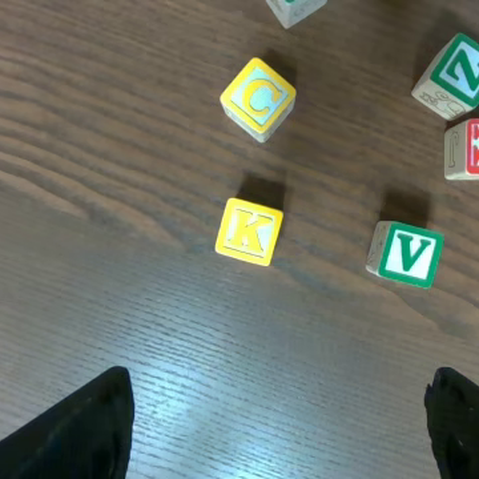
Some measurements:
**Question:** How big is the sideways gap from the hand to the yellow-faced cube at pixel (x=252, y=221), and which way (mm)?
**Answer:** 13 millimeters left.

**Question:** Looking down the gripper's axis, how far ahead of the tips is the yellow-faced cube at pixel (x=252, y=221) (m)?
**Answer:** 0.136 meters.

